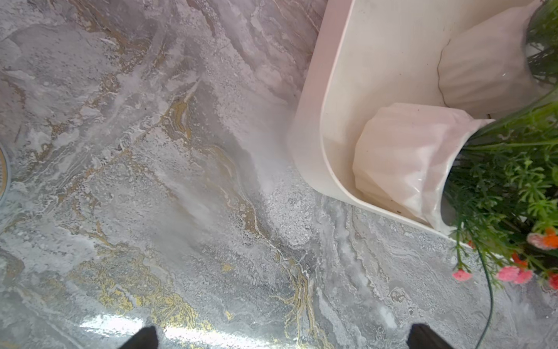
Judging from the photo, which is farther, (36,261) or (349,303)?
(349,303)

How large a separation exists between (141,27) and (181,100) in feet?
0.182

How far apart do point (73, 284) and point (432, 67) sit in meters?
0.393

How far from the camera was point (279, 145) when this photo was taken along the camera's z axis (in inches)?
9.43

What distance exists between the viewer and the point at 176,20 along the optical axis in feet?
0.698

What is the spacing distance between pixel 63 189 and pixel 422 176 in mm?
261

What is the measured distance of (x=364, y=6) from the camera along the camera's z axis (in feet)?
0.883

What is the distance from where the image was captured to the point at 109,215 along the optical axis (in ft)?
0.636

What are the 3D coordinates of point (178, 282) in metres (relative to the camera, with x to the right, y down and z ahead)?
(-0.081, 0.083, 0.208)

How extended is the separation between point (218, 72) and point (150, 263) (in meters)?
0.154

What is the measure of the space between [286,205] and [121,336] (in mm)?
162

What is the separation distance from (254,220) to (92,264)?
0.406ft

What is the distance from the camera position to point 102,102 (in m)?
0.195

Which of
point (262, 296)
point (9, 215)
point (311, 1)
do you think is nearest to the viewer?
point (9, 215)

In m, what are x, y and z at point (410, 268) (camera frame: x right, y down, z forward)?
(0.153, 0.102, 0.290)

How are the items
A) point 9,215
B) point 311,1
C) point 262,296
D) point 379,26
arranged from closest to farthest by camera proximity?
point 9,215, point 262,296, point 311,1, point 379,26

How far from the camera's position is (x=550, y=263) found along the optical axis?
0.483ft

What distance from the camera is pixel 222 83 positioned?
224mm

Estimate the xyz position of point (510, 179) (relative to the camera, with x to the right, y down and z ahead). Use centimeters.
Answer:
(16.3, 0.4, 17.9)

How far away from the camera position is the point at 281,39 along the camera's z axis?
242 millimetres

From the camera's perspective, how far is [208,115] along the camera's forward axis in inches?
8.64

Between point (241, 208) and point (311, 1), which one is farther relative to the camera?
point (311, 1)

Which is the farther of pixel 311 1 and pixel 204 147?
pixel 311 1
